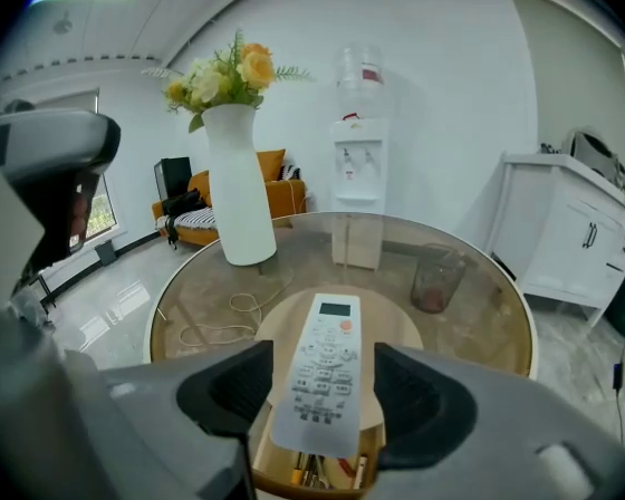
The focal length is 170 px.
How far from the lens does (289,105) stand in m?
1.09

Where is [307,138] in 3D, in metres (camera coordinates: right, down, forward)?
(-0.046, -0.850, 1.160)

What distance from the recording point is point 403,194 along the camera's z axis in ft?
3.31

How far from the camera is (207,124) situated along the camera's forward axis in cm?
18.4

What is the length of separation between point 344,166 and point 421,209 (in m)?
0.60

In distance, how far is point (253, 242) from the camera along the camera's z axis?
0.858 feet

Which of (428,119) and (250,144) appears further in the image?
(428,119)

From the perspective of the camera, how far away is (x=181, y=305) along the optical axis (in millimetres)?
202

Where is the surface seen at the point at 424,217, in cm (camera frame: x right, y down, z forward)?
(76.0, -23.2, 99.8)

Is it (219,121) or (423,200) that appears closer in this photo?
(219,121)

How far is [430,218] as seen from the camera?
98.2cm

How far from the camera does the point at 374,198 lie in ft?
2.69

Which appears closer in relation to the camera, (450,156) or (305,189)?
(450,156)

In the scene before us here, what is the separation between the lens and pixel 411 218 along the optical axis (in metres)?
1.05

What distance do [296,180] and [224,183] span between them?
1137mm

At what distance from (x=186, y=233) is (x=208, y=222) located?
0.43 metres

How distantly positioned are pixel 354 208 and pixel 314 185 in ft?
1.77
